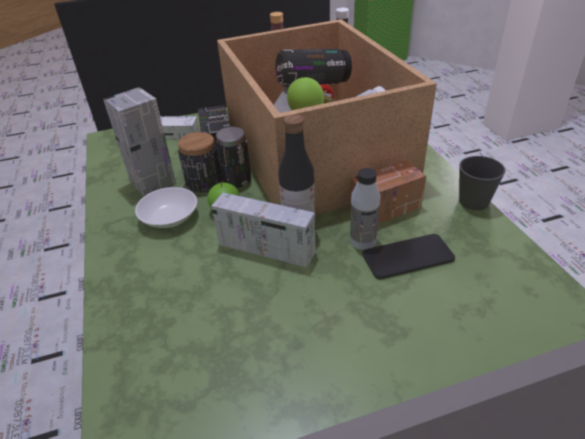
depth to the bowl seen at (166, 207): 96 centimeters
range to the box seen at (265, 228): 80 centimeters
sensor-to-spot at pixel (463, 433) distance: 40 centimeters
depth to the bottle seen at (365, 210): 79 centimeters
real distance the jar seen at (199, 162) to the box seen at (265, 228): 24 centimeters
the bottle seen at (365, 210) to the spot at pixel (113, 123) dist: 52 centimeters
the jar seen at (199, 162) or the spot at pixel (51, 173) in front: the jar seen at (199, 162)
